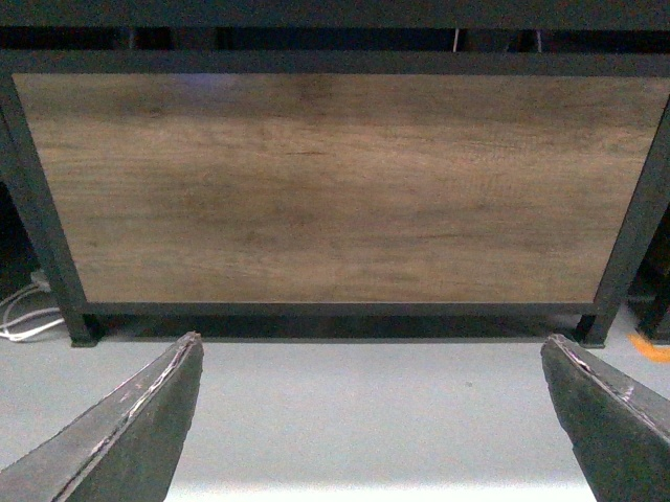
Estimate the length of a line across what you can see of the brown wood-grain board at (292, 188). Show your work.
Real size ≈ 90.6 cm
Opposite edges: (50, 188), (633, 188)
Apparent size = 633 − 50 = 583 px
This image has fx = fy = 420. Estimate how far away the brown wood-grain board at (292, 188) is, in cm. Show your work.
Depth = focal length × real size ÷ apparent size = 420 × 90.6 ÷ 583 = 65.3 cm
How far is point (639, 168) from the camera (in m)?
0.628
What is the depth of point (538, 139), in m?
0.601
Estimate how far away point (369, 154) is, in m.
0.610
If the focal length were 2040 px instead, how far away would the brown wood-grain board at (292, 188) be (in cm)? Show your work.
Depth = focal length × real size ÷ apparent size = 2040 × 90.6 ÷ 583 = 317.0 cm
